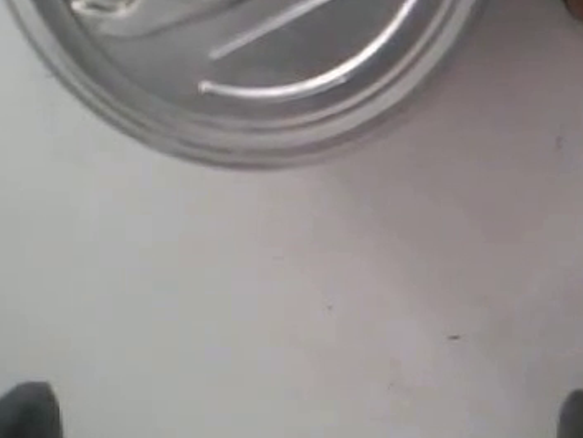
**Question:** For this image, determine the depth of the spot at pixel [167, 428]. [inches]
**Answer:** around 10.7 inches

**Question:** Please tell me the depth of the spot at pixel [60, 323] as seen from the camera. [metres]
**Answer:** around 0.265 metres

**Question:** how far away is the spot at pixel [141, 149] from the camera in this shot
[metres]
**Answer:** around 0.247 metres

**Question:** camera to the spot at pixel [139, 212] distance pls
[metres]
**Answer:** around 0.252 metres

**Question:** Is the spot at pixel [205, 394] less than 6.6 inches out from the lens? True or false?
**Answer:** false

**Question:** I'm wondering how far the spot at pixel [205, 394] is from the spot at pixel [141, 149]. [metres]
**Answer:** around 0.082 metres

